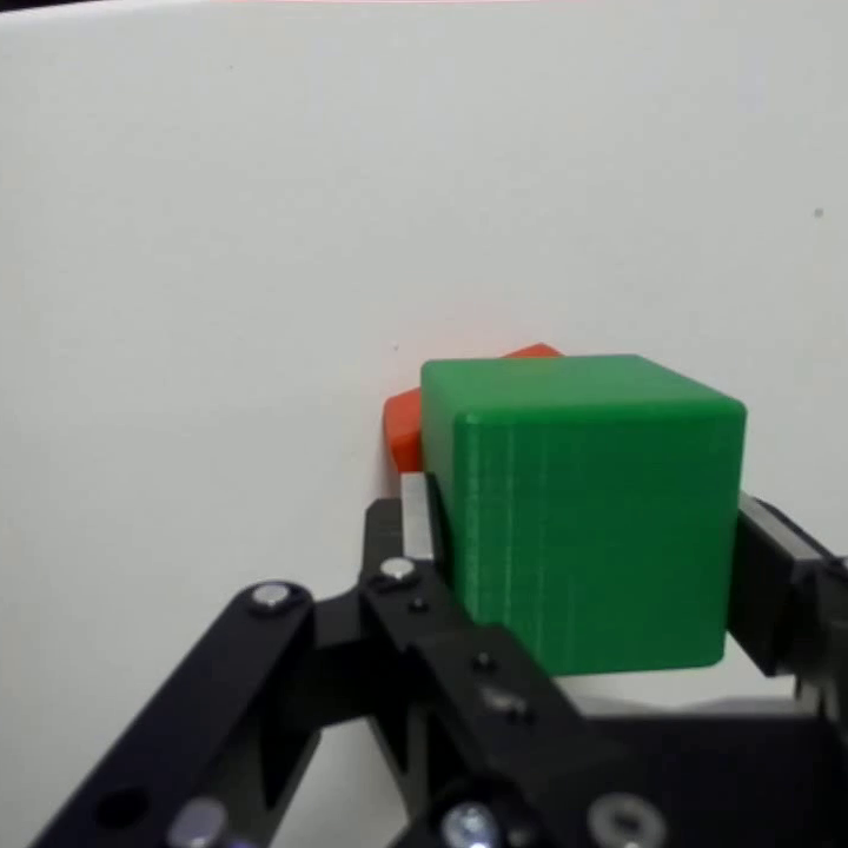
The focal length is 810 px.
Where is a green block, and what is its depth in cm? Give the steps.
Location: (582, 445)
Edges: (449, 519), (736, 510)
Size in pixels = √((736 − 449)² + (519 − 510)²) = 287 px
Actual size ≈ 5.2 cm
Distance from the camera = focal length × actual size / size in pixels = 810 × 5.2 / 287 = 14.7 cm
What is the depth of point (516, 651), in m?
0.098
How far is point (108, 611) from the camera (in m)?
0.243
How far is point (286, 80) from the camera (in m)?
0.211
